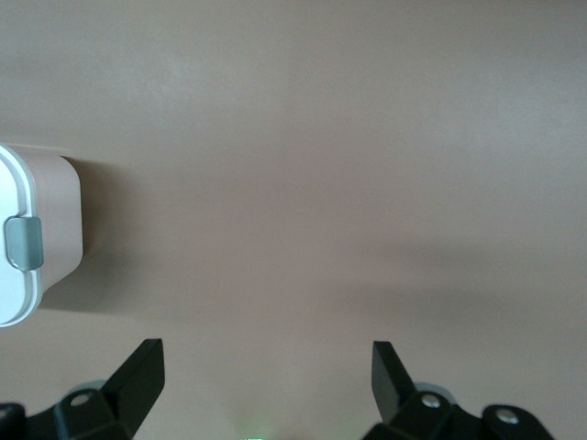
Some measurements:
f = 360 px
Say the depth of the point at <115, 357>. 620 millimeters.
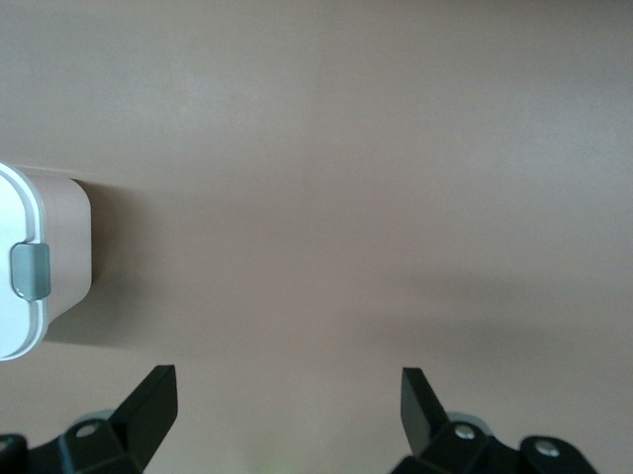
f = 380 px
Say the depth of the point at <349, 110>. 532 millimeters.
